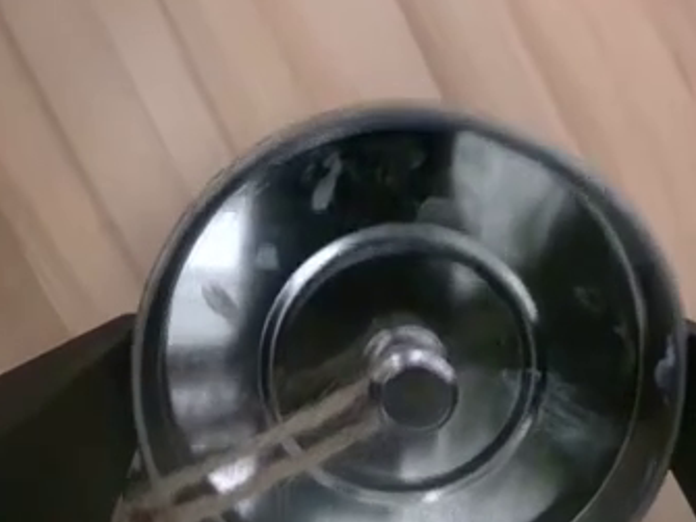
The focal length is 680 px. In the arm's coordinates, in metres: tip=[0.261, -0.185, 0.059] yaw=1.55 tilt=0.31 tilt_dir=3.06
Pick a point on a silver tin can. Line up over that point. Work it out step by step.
Silver tin can: pixel (402, 375)
Spot straight below the gripper: (400, 342)
Gap right in the picture ≈ -0.001 m
Gap up in the picture ≈ -0.002 m
Picture right, in the arm's axes = (cos(yaw), sin(yaw)) = (cos(1.55), sin(1.55)) = (0.021, 1.000)
Picture up, in the arm's axes = (-sin(yaw), cos(yaw)) = (-1.000, 0.021)
Move = gap right × picture right + gap up × picture up = -0.001 × (0.021, 1.000) + (-0.002) × (-1.000, 0.021) = (0.002, -0.001) m
New position = tip + move = (0.261, -0.185) + (0.002, -0.001) = (0.263, -0.186) m
Length of the move = √(0.002² + (-0.001)²) = 0.002 m
Lined up already (within 0.02 m)? 0.002 < 0.02, so yes
